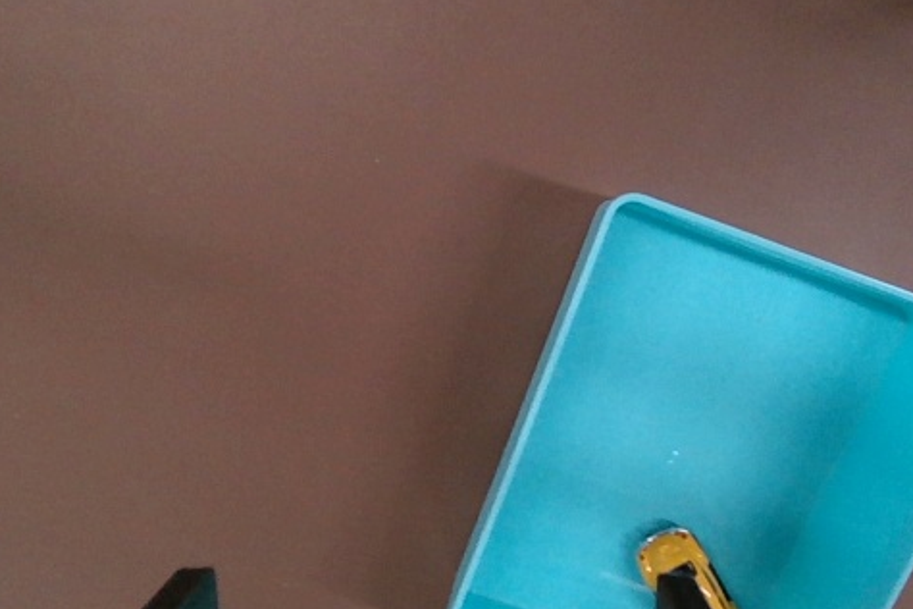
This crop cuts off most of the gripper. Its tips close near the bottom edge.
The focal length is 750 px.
(1) Tell me the sideways offset of the turquoise rectangular plastic bin at (742, 392) relative to the end effector.
Solution: 7.3 inches right or so.
(2) Along the gripper's pointing direction, how far is the fingertip plane from the turquoise rectangular plastic bin at (742, 392)?
Solution: Approximately 13.4 inches.
